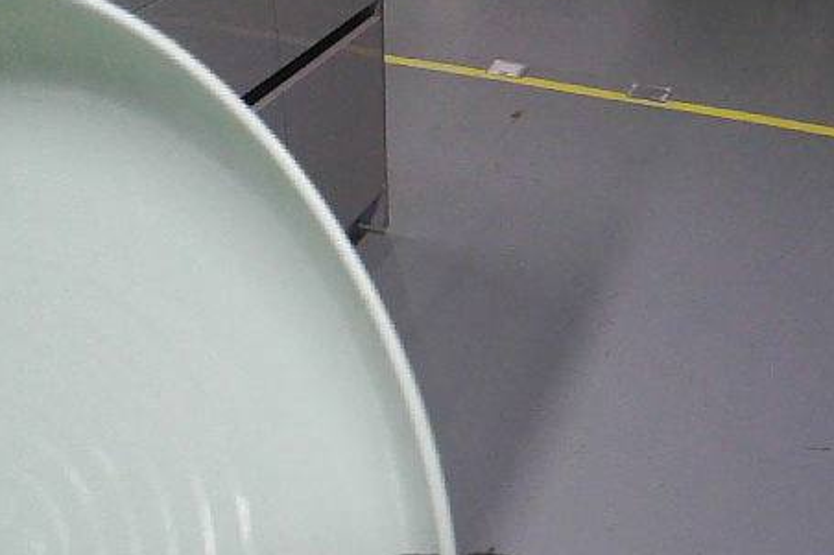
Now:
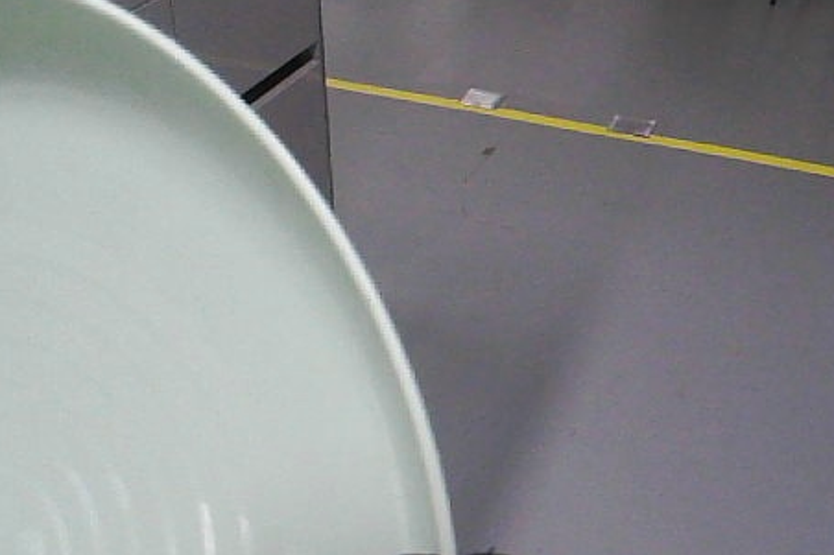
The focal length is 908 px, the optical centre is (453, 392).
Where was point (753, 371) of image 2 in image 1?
[767, 302]
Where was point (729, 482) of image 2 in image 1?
[748, 392]
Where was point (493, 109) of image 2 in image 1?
[519, 78]
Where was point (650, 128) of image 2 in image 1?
[666, 94]
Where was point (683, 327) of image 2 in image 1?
[703, 265]
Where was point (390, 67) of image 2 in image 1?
[418, 41]
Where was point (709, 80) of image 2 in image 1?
[719, 52]
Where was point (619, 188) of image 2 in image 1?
[638, 147]
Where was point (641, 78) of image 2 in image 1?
[655, 50]
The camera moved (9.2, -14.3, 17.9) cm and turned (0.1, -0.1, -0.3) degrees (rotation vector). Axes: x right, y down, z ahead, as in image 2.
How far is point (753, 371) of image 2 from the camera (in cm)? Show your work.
In image 1: (767, 302)
Lens distortion: small
Without the rotation = (767, 302) rotated by (-0.1, 0.1, 0.3) degrees = (769, 305)
Parallax in y = 305 - 371 = -66 px
Pixels from centre = 305 - 392 = -87 px
Depth = (focal length × move down - pixels from centre × move ahead) / parallax = (908 × (-14.3) - (-87) × 17.9) / (-66) = (-12984.4 - (-1557.3)) / (-66) = -11427.1 / (-66) = 173.1 cm
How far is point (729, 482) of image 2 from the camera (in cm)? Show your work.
In image 1: (748, 392)
Lens distortion: small
Without the rotation = (748, 392) rotated by (-0.1, 0.1, 0.3) degrees = (750, 395)
Parallax in y = 395 - 482 = -87 px
Pixels from centre = 395 - 392 = 3 px
Depth = (focal length × move down - pixels from centre × move ahead) / parallax = (908 × (-14.3) - 3 × 17.9) / (-87) = (-12984.4 - 53.7) / (-87) = -13038.1 / (-87) = 149.9 cm
